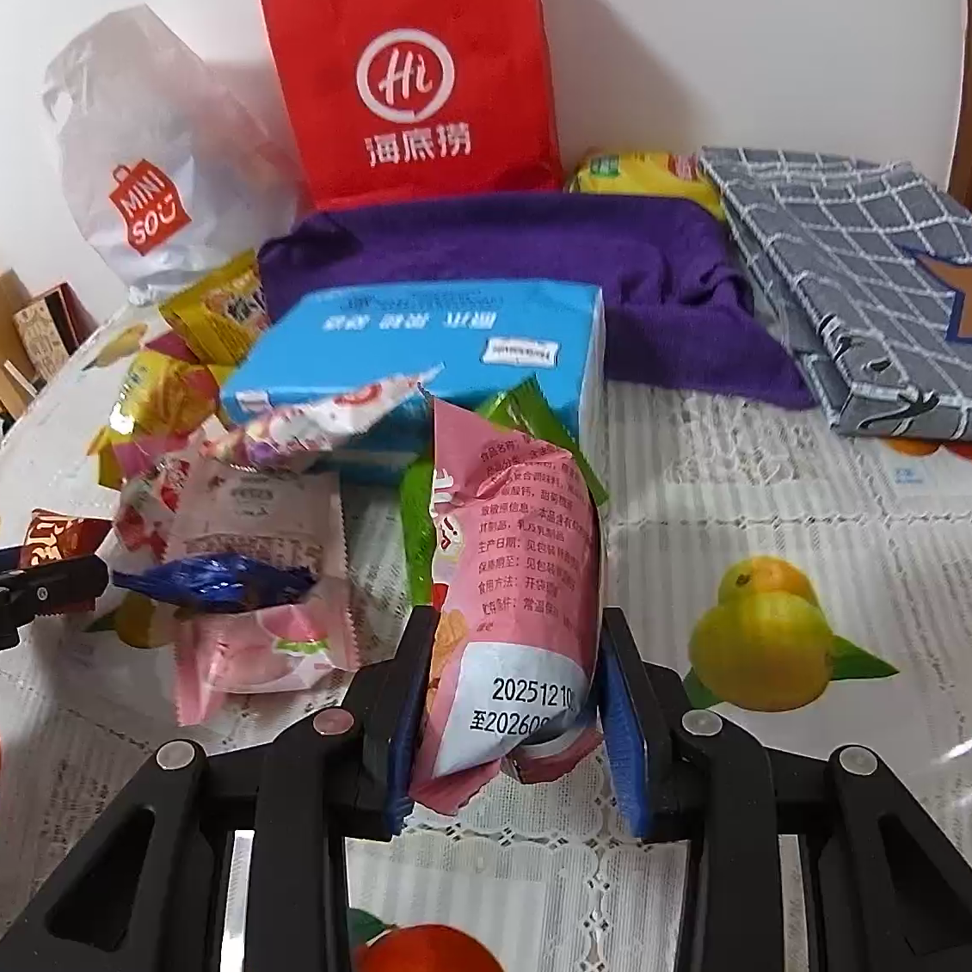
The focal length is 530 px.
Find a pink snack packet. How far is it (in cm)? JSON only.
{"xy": [513, 661], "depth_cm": 8.4}
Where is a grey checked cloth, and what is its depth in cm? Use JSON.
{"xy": [829, 233], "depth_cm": 32.4}
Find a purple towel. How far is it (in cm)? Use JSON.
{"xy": [680, 327], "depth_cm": 23.8}
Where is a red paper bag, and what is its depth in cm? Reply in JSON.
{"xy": [413, 58], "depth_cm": 31.2}
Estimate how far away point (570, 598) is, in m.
0.096
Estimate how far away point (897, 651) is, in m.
0.148
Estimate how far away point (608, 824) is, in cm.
12.7
